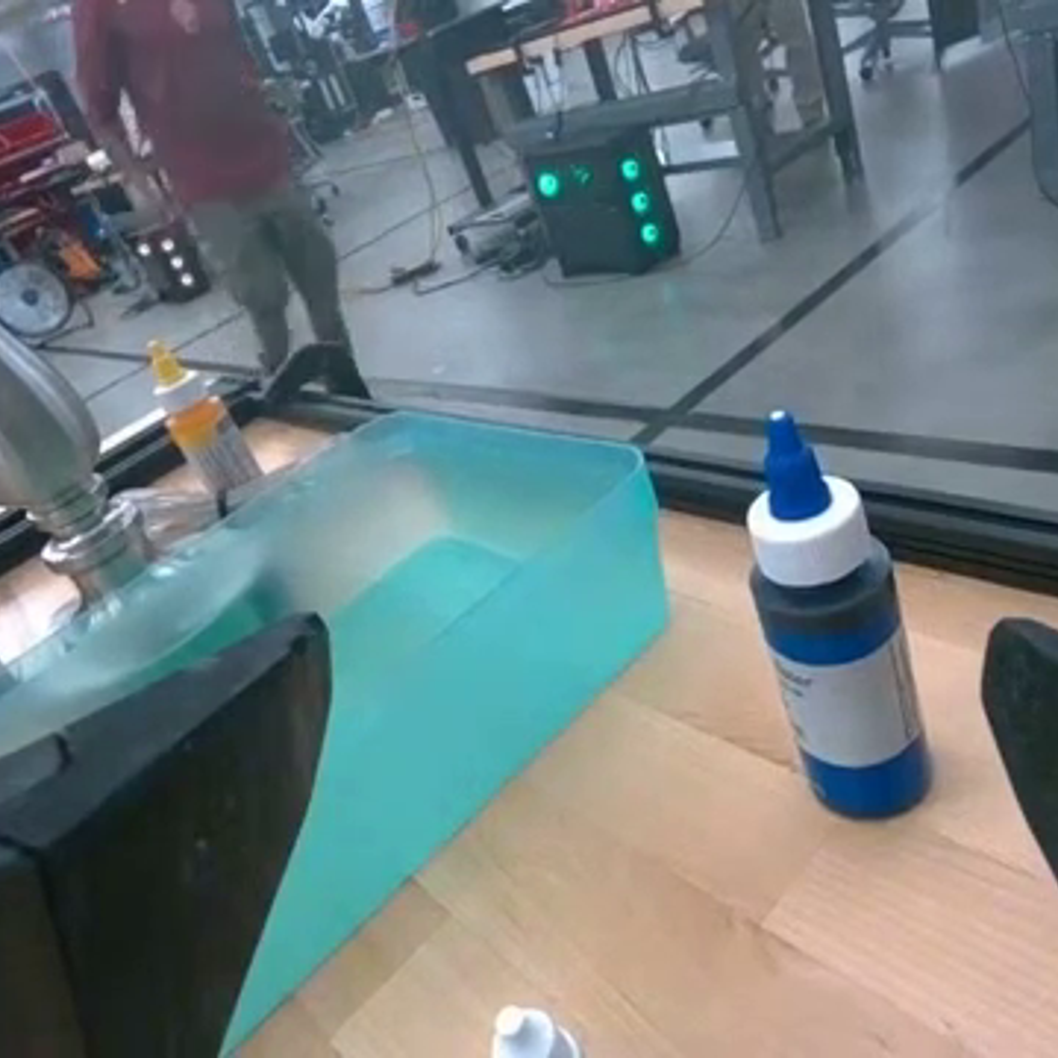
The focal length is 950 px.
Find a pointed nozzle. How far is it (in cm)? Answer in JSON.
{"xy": [797, 477], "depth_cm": 22.3}
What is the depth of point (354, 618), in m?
0.449
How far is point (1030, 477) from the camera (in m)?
1.756
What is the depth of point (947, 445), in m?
1.939
